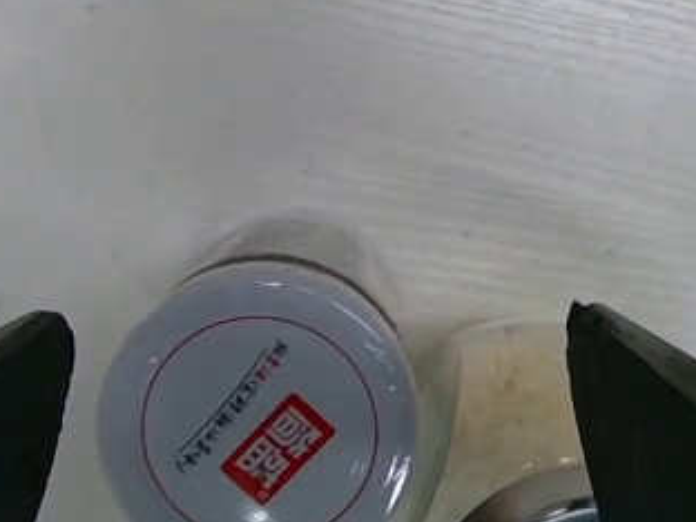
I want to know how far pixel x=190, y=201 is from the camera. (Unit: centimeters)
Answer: Looks like 25.3 centimeters.
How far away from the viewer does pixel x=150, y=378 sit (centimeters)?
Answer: Roughly 15.3 centimeters.
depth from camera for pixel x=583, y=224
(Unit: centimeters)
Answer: That's 25.5 centimeters.
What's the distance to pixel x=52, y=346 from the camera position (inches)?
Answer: It's about 5.5 inches away.
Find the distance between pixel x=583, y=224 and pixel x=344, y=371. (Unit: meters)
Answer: roughly 0.127 meters
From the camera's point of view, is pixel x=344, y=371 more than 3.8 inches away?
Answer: yes
